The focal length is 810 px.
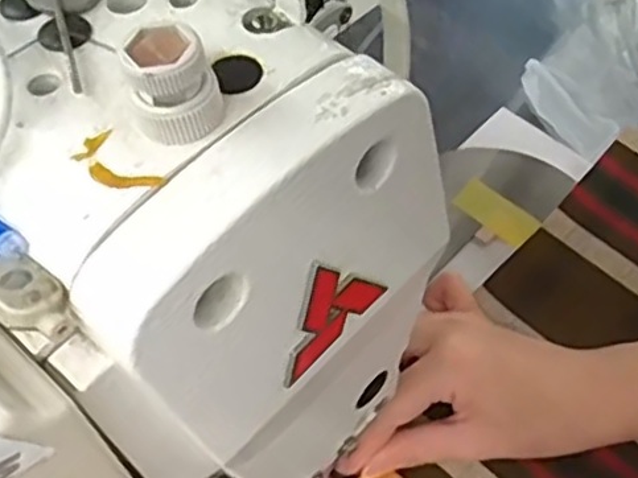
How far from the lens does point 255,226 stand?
6.93 inches

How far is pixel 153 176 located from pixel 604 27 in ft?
1.206

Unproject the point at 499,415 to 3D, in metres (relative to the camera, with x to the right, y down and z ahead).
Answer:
(0.080, 0.077, 0.354)

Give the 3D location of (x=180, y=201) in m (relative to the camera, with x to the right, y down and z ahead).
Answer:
(-0.028, -0.008, 0.176)

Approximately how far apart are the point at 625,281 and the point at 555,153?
0.324 ft

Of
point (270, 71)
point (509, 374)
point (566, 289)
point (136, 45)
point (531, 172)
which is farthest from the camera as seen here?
point (531, 172)

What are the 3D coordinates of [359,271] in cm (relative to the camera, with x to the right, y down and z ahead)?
(1.2, 0.9, 21.9)

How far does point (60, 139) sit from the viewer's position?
18.7 cm

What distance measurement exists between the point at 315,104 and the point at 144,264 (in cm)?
5.2

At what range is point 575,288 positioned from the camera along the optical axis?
43.9 cm

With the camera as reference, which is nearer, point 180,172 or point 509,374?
point 180,172

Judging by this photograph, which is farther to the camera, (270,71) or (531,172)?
(531,172)

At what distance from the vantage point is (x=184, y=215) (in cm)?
17.4

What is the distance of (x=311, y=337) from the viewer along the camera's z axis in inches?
8.45

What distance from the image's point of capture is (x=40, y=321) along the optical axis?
17.3cm

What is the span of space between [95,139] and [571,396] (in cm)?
25.0

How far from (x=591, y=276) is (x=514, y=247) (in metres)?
0.047

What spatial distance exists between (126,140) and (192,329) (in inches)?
1.73

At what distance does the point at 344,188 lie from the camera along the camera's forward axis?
196mm

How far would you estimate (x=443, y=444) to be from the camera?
1.233ft

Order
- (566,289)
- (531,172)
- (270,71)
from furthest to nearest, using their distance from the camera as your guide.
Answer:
(531,172), (566,289), (270,71)

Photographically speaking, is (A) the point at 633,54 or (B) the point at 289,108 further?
(A) the point at 633,54

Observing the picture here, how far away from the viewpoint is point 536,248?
18.07 inches
